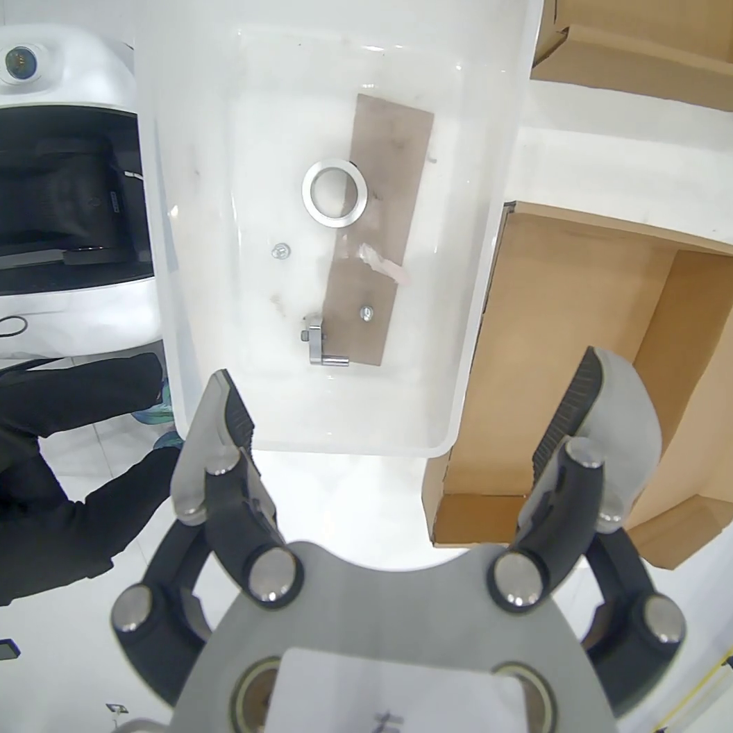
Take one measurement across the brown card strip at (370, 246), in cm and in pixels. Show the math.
True size ≈ 21.0 cm
Edges: (350, 360), (396, 104)
Size in pixels = √((396 − 350)² + (360 − 104)²) = 260 px
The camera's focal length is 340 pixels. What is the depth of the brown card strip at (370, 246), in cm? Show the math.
Depth = focal length × true size / size in pixels = 340 × 21.0 / 260 = 27.5 cm
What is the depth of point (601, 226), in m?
0.224
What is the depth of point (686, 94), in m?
0.245
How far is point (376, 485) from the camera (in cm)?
37.7
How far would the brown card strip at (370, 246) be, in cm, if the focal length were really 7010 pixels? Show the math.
Depth = focal length × true size / size in pixels = 7010 × 21.0 / 260 = 566.2 cm
